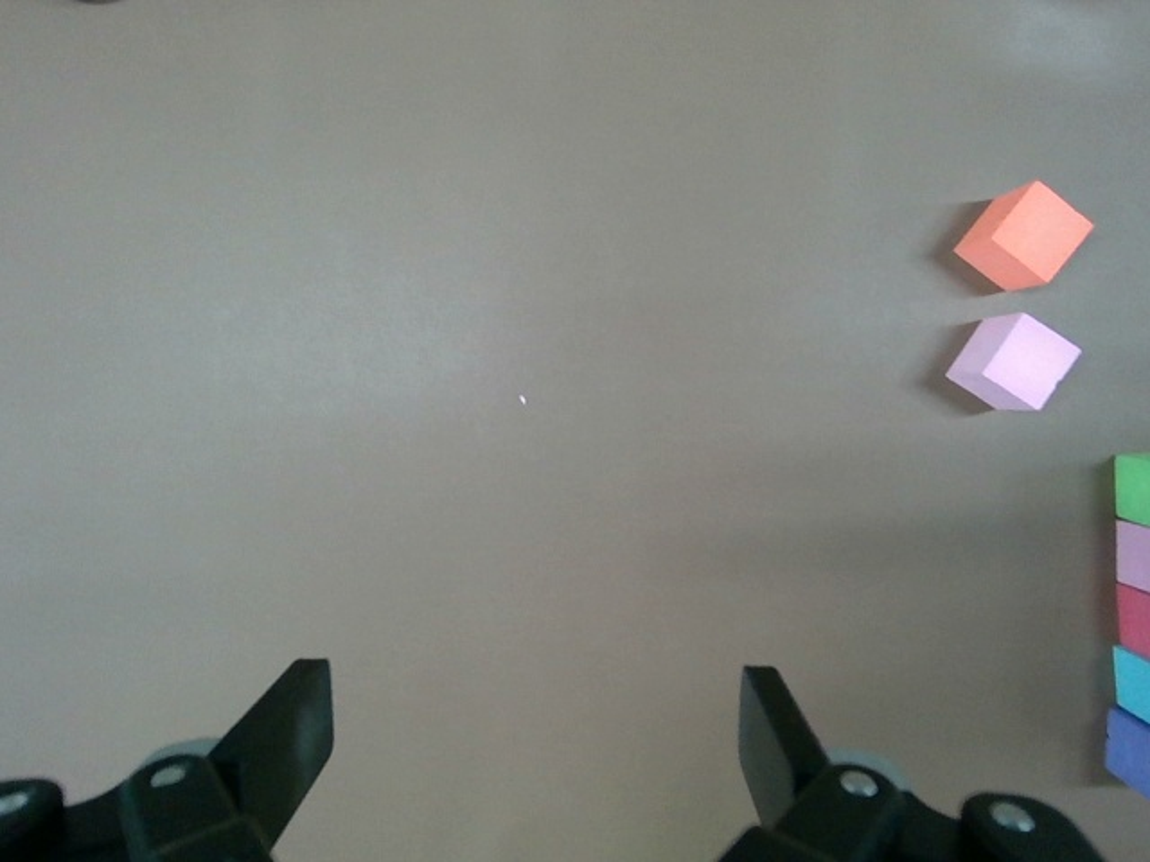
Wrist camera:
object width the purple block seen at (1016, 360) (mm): 79
